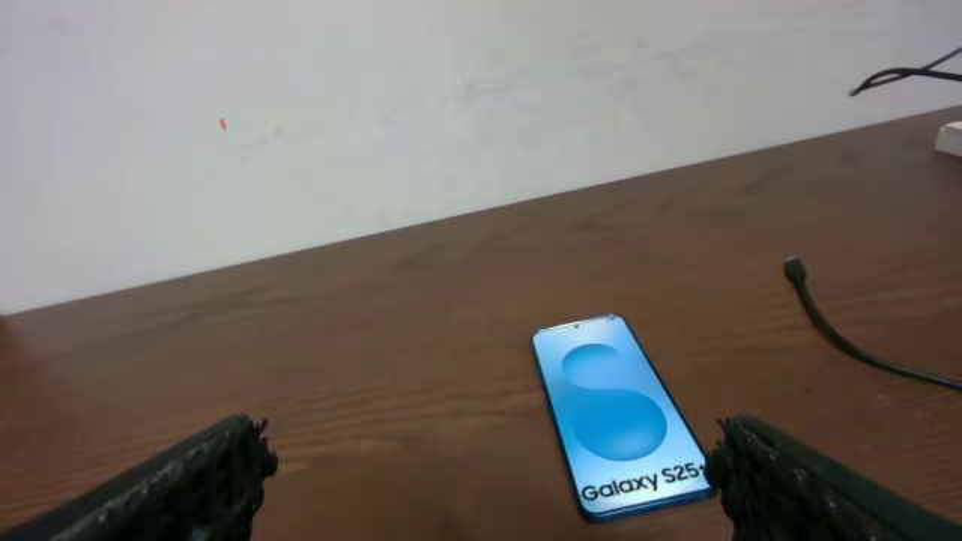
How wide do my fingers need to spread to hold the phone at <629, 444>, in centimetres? Roughly 7.3 centimetres
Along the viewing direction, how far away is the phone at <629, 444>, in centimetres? Roughly 27.6 centimetres
